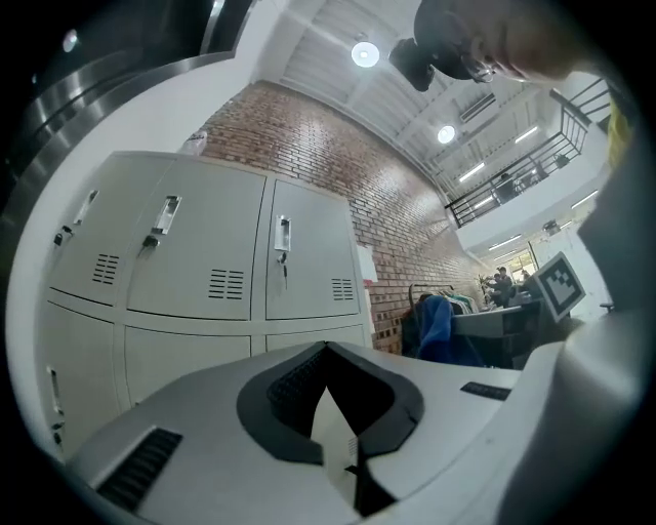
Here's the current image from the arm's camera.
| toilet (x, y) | No toilet in view |
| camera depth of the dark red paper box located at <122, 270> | Not found |
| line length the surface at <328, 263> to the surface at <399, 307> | 39.2 inches |
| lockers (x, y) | <204, 257> |
